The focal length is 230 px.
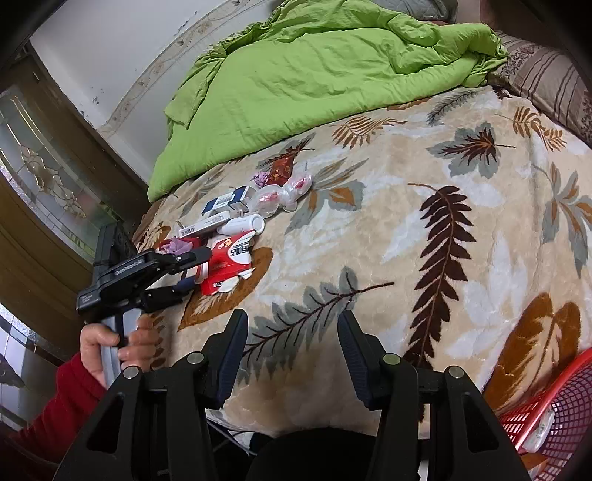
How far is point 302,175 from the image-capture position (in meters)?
0.320

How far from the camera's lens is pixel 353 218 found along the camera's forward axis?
253 mm

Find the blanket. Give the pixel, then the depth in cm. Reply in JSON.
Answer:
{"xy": [389, 241], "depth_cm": 20.9}

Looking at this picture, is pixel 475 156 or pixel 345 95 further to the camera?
pixel 345 95

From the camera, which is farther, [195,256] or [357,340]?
[195,256]

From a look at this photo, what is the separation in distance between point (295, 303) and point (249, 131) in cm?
50.0

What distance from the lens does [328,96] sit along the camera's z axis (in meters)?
0.463

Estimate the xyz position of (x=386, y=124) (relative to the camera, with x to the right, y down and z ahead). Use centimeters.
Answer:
(17.0, -23.7, 33.5)

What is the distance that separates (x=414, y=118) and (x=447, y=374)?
439 millimetres

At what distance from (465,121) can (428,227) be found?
0.275 meters

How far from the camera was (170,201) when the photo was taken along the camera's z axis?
689mm

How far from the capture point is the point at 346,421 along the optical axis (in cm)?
14.4

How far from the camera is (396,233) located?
8.25 inches

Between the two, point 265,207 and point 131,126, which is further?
point 131,126

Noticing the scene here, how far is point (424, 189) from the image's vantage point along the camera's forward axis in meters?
0.223

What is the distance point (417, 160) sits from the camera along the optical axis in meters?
0.257

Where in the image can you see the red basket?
(551, 414)

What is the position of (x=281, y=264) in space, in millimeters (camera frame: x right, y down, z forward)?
(-13, 10, 265)

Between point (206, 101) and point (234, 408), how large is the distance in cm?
77.1
